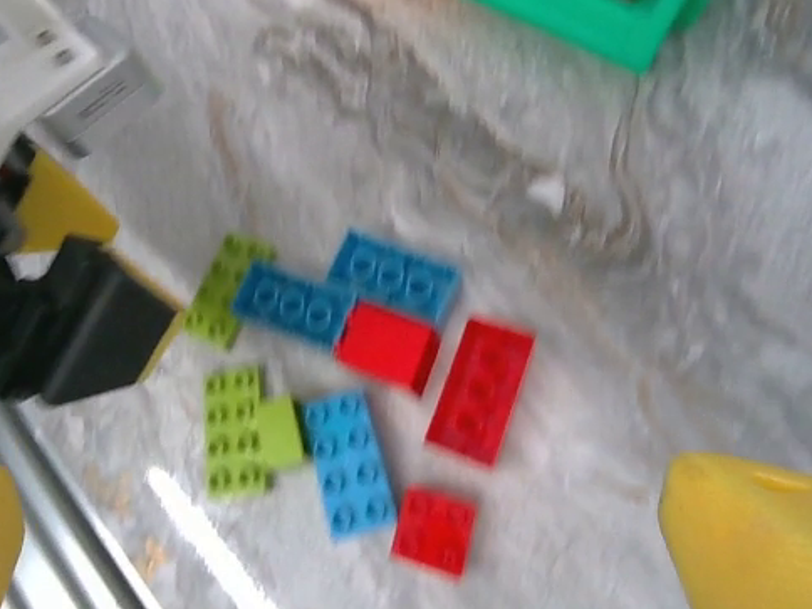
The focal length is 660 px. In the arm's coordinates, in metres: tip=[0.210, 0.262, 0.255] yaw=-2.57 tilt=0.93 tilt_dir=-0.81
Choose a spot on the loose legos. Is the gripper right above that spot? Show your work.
Loose legos: at (386, 344)
Going straight down, the gripper lands at: (471, 542)
Offset right in the image ≈ -0.029 m
Offset up in the image ≈ 0.086 m
Image right, in the arm's axes = (cos(yaw), sin(yaw)) = (cos(-2.57), sin(-2.57)) = (-0.841, -0.541)
Image up, in the arm's axes = (-sin(yaw), cos(yaw)) = (0.541, -0.841)
Move = offset right × image right + offset up × image up = -0.029 × (-0.841, -0.541) + 0.086 × (0.541, -0.841) = (0.071, -0.057) m
Target = tip + move = (0.210, 0.262) + (0.071, -0.057) = (0.281, 0.205) m
Distance to move = √(0.071² + (-0.057)²) = 0.091 m
Lined up (within 0.02 m)? 0.091 ≥ 0.02, so no
